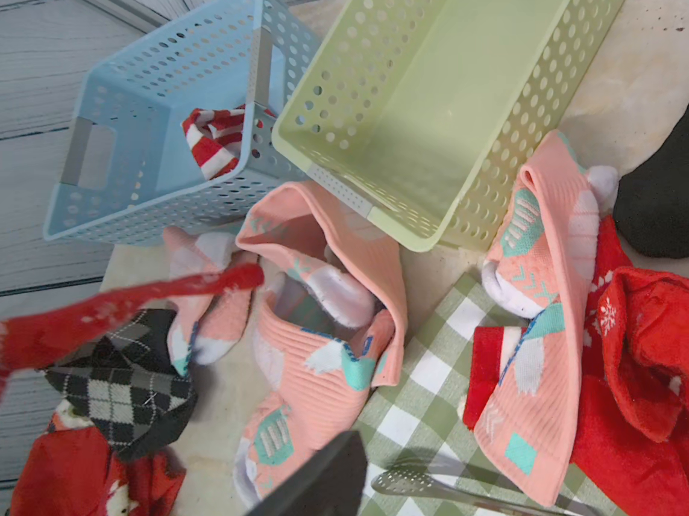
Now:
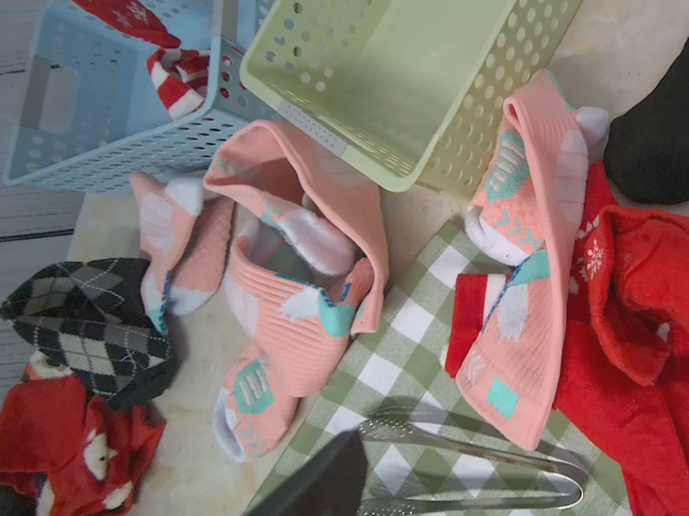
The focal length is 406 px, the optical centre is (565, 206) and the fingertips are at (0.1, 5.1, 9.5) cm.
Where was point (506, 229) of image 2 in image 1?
[521, 284]
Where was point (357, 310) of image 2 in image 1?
[378, 363]
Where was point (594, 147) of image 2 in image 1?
[604, 204]
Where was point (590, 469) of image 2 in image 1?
out of view
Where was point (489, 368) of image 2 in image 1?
[507, 423]
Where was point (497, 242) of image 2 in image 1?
[513, 296]
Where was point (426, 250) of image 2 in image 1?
[444, 301]
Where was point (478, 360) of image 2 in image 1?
[496, 414]
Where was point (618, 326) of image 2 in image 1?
[631, 382]
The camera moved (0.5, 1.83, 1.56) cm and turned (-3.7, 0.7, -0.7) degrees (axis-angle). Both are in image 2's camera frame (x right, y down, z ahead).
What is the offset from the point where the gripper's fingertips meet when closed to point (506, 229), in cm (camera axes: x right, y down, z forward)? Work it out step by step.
Match in image 1: (521, 284)
Lens distortion: small, but non-square pixels can throw off triangulation
Depth by eye ≈ 27.8 cm
Right of the camera ≈ -4.1 cm
Down from the camera ≈ 1.4 cm
From the fingertips = (right, down, depth) − fingertips = (-4.1, 1.4, 27.8) − (0.1, 5.1, 9.5) = (-4.2, -3.7, 18.3) cm
Between the fingers? no
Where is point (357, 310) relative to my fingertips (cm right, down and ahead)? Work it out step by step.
Match in image 1: (378, 363)
Lens distortion: small, but non-square pixels can throw off triangulation
Depth by eye ≈ 30.3 cm
Right of the camera ≈ -15.6 cm
Down from the camera ≈ 7.2 cm
From the fingertips = (right, down, depth) − fingertips = (-15.6, 7.2, 30.3) − (0.1, 5.1, 9.5) = (-15.7, 2.1, 20.8) cm
Between the fingers? no
